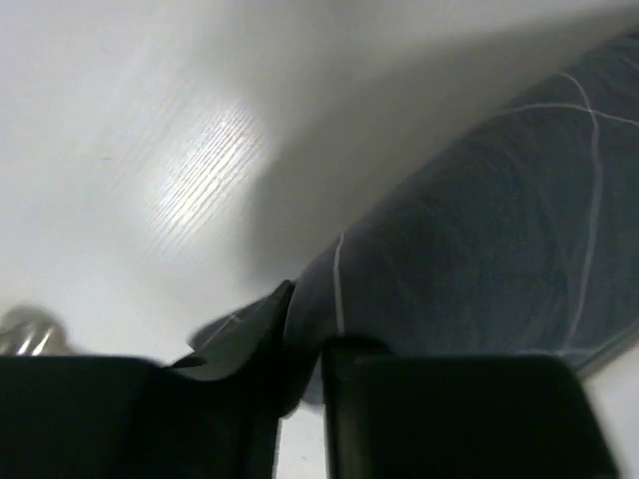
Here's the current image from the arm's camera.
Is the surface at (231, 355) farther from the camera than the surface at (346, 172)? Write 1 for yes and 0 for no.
0
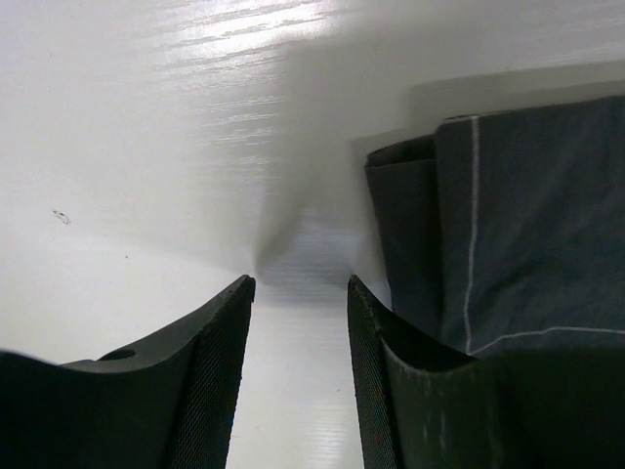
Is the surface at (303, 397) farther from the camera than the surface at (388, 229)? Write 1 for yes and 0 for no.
1
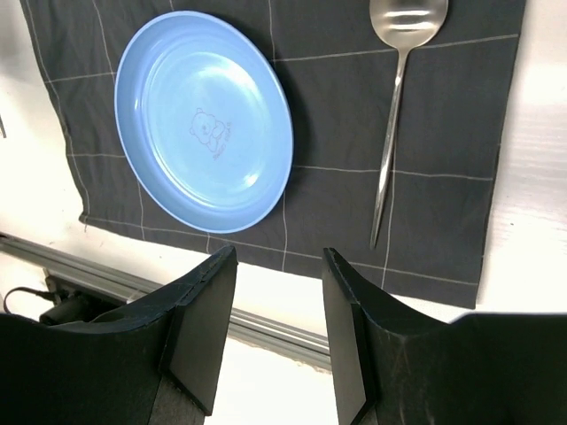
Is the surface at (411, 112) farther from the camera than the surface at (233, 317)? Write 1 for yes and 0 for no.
0
